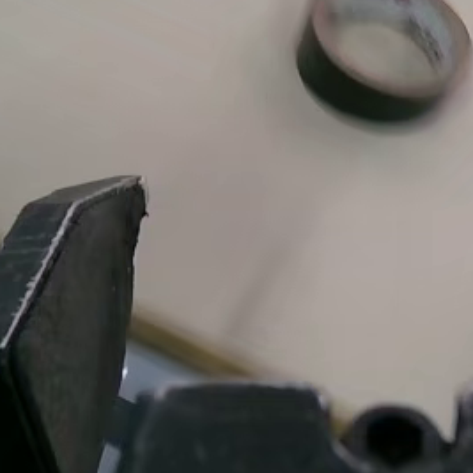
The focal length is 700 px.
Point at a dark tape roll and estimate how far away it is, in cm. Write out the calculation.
Location: (385, 50)
Edges: (307, 26), (465, 72)
Apparent size = sqrt((465 - 307)^2 + (72 - 26)^2) = 165 px
True size: about 5.2 cm
Distance from the camera = focal length * true size / apparent size = 700 * 5.2 / 165 = 22.1 cm
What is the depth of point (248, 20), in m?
0.224
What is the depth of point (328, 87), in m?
0.209
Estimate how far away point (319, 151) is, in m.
0.202
